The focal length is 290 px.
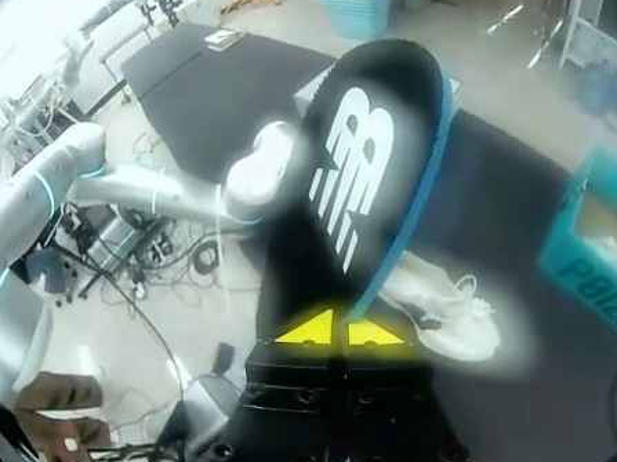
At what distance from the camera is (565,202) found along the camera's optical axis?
0.461 metres

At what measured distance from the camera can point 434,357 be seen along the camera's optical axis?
1.534 ft

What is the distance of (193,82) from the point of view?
1177 millimetres

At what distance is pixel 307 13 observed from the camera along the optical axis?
296.5 cm

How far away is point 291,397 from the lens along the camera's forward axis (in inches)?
2.85

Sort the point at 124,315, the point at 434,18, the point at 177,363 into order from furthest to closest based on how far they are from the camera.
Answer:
1. the point at 434,18
2. the point at 124,315
3. the point at 177,363

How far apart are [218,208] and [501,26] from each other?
337.7cm

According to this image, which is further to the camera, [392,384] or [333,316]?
[333,316]

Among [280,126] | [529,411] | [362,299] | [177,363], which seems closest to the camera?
[362,299]

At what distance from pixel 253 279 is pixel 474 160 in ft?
3.898

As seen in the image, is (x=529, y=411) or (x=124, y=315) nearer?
(x=529, y=411)

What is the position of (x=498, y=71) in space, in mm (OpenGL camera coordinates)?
(1528, 1297, -1736)

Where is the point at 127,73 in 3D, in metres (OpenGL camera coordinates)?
(-1.432, 1.135, -1.672)

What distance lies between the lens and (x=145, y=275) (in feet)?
5.559

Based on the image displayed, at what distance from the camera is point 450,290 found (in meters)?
0.429

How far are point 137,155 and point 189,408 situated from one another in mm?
2336

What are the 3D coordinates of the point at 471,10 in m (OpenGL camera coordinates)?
(1.837, 2.580, -2.277)

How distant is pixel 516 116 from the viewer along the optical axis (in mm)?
1510

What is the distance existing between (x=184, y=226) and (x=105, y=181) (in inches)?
52.25

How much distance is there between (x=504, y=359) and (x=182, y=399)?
1.125 m

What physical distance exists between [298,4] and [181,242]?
141.43 inches

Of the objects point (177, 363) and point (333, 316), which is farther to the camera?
point (177, 363)

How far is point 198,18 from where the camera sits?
3.376 meters
